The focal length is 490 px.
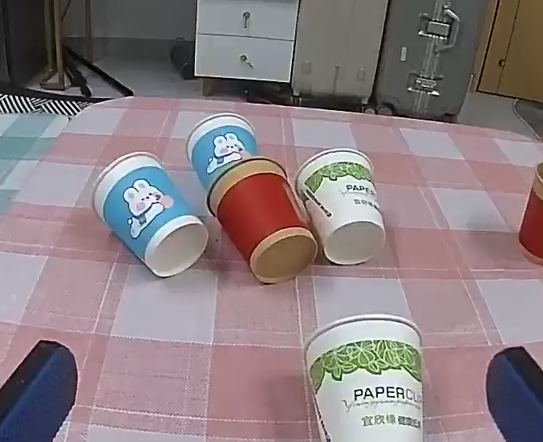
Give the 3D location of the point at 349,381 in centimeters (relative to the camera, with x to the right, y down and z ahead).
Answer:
(4.2, 8.7, 25.5)

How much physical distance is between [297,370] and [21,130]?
2.147 ft

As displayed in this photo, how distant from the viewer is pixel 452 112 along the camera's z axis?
1.745 m

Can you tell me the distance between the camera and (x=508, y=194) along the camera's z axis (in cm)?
54.6

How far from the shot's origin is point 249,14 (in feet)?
5.199

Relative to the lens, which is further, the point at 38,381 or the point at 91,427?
the point at 91,427

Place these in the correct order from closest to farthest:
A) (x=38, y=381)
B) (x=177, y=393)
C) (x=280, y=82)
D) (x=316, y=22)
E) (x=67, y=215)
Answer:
(x=38, y=381) → (x=177, y=393) → (x=67, y=215) → (x=316, y=22) → (x=280, y=82)

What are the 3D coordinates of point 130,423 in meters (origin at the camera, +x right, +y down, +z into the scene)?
(-0.087, 0.125, 0.279)

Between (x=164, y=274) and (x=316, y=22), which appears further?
(x=316, y=22)

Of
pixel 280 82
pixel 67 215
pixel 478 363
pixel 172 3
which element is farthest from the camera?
pixel 172 3

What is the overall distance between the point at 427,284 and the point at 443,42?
56.20 inches

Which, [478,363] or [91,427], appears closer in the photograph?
[91,427]

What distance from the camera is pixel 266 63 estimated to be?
1703mm

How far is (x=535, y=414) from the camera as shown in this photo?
85 millimetres

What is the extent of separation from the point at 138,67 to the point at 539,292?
1986 millimetres

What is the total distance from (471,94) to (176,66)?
1404 millimetres

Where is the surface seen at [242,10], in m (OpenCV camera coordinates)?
(-0.101, -0.715, 1.573)

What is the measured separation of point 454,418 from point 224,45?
1.580 metres

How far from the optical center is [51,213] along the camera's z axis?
437 millimetres

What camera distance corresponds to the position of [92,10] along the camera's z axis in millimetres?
1963

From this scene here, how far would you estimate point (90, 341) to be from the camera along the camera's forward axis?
0.326m

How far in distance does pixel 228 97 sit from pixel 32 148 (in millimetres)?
1209

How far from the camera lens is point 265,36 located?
1635 millimetres
